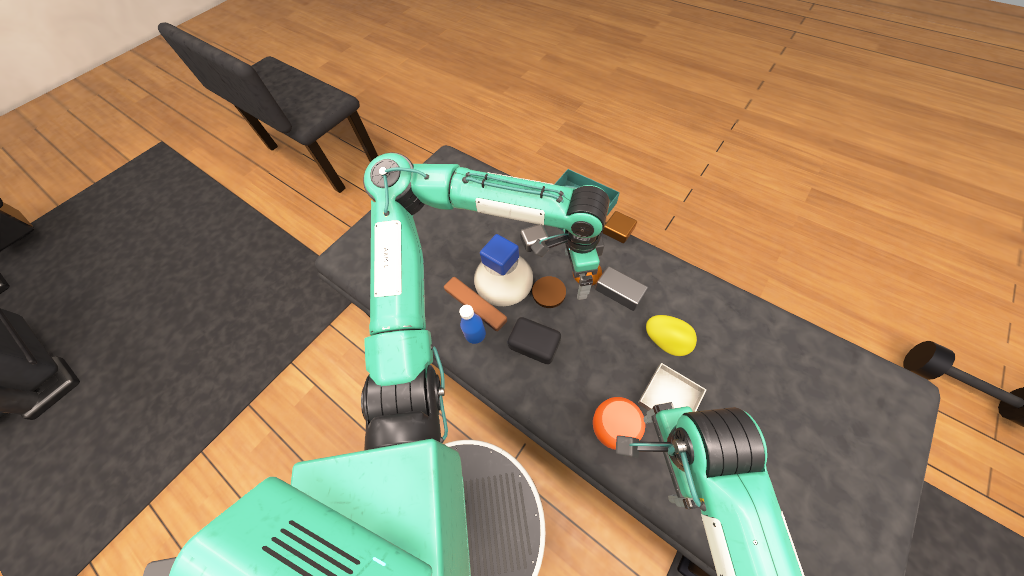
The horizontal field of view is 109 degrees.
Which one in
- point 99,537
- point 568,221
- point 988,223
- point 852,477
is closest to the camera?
point 568,221

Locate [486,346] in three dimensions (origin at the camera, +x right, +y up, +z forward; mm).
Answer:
(-72, -165, 1033)

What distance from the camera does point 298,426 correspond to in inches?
68.45

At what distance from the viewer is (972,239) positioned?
201.2 centimetres

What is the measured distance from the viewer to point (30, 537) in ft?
5.146

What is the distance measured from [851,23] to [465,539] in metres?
4.613

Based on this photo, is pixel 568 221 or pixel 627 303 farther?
pixel 627 303

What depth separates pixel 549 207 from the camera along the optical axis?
63.6 centimetres

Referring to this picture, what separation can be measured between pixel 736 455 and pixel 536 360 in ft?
2.099

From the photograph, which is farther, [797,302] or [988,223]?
[988,223]

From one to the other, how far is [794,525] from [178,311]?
2827 mm

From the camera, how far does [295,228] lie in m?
2.329

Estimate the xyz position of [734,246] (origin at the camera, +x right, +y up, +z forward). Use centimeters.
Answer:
(126.1, 23.5, 207.8)

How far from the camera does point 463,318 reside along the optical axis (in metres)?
0.918

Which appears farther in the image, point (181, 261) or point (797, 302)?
point (181, 261)

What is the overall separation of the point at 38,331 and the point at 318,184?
1700 millimetres

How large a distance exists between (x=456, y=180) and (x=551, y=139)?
2141 mm

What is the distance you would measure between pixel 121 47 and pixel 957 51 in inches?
281.45

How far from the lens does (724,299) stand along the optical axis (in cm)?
106.0

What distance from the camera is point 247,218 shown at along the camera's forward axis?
7.801 feet

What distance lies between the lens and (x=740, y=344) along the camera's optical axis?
0.994 metres

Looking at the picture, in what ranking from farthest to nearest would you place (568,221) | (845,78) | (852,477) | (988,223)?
(845,78), (988,223), (852,477), (568,221)

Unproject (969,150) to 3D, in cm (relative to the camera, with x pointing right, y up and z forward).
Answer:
(289.2, 86.9, 231.8)
